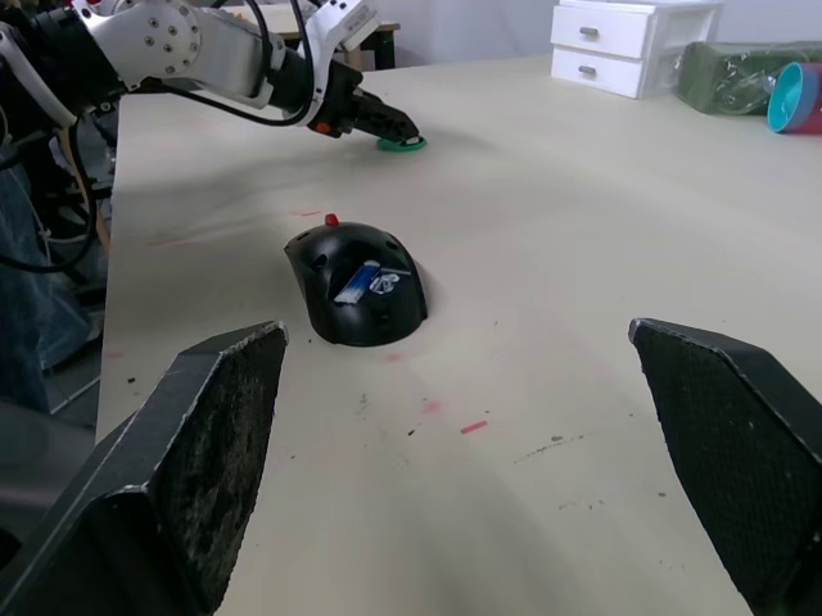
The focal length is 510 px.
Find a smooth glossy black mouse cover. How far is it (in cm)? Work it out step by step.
Position in the image: (357, 279)
Endpoints: (306, 302), (414, 263)
Size in the image = √((414 - 306)² + (302 - 263)²) = 115 px
Actual size ≈ 5.7 cm
Distance = focal length × actual size / size in the image = 510 × 5.7 / 115 = 25.3 cm
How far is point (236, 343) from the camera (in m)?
0.080
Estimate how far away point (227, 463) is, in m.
0.072
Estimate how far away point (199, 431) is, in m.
0.065
